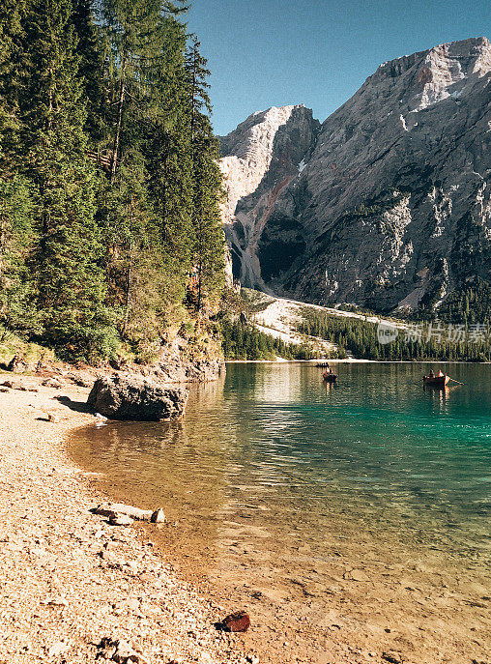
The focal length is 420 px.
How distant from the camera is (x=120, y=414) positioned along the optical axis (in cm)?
2674

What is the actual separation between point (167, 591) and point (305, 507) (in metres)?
6.00

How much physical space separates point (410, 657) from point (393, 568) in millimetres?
2893

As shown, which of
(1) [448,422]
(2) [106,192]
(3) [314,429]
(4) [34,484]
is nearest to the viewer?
(4) [34,484]

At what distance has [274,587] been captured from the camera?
8128mm

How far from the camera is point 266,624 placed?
6.89 m

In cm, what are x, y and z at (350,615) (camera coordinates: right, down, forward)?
(186, 501, 730)

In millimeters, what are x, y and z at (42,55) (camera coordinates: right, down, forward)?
(-17968, -24453, 37394)

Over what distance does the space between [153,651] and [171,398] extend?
22192mm

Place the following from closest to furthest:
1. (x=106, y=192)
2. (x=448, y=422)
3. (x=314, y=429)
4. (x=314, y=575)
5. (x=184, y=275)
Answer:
(x=314, y=575) → (x=314, y=429) → (x=448, y=422) → (x=106, y=192) → (x=184, y=275)

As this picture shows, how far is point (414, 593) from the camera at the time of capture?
808 cm

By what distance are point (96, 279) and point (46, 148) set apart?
1128 centimetres

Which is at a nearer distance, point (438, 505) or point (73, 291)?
point (438, 505)

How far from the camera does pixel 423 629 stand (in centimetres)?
697

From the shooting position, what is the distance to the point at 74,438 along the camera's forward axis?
65.3ft

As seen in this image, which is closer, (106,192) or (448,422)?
(448,422)

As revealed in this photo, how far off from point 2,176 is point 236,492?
31.3m

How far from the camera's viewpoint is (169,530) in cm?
1043

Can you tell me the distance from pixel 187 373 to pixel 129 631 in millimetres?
55142

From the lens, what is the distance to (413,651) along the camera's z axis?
21.0 ft

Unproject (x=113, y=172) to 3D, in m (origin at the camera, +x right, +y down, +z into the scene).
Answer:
(-13.75, -16.66, 43.92)

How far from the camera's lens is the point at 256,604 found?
7506 millimetres

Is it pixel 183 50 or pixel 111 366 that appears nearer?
pixel 111 366
